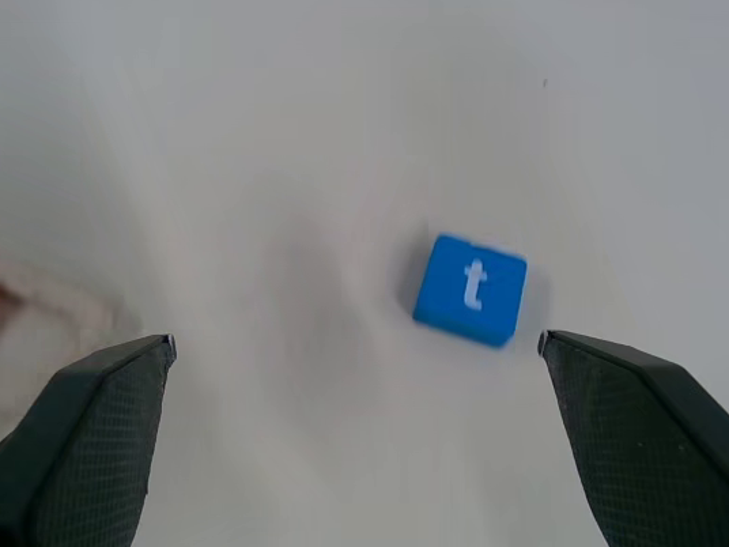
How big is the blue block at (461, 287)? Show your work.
Physical size ≈ 3.1 cm
Edges: (424, 276), (520, 306)
Size in pixels = √((520 - 424)² + (306 - 276)²) = 101 px
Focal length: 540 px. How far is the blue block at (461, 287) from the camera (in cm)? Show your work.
Depth = focal length × physical size / size in pixels = 540 × 3.1 / 101 = 16.6 cm
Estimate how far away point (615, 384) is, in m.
0.079
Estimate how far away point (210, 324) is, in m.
0.181
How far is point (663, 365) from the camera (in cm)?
7.6
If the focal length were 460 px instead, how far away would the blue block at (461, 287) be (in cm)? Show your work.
Depth = focal length × physical size / size in pixels = 460 × 3.1 / 101 = 14.1 cm
